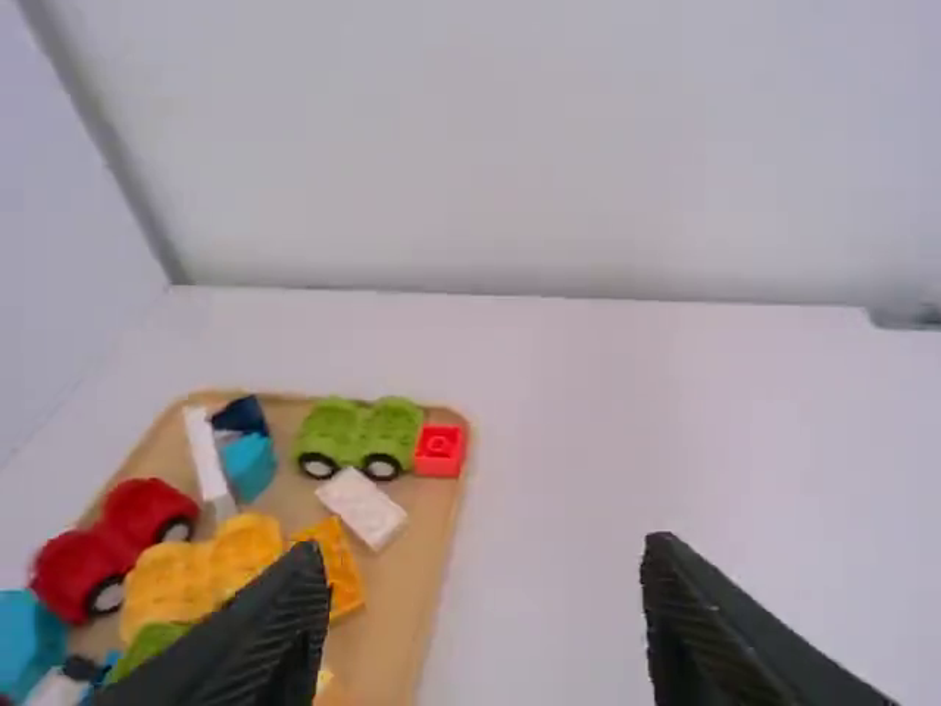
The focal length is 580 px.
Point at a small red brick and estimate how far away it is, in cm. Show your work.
Pixel: (438, 449)
Edge pixels: (440, 424), (440, 477)
Span in the image = 477 - 424 = 53 px
True span ≈ 3.9 cm
Depth = focal length * true span / span in the image = 580 * 3.9 / 53 = 42.7 cm
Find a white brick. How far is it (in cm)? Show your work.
Pixel: (363, 508)
Edge pixels: (344, 524), (378, 488)
Span in the image = sqrt((378 - 344)^2 + (524 - 488)^2) = 50 px
True span ≈ 3.2 cm
Depth = focal length * true span / span in the image = 580 * 3.2 / 50 = 37.1 cm
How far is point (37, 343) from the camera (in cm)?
49.5
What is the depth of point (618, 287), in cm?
58.4
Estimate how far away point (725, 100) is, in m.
0.452
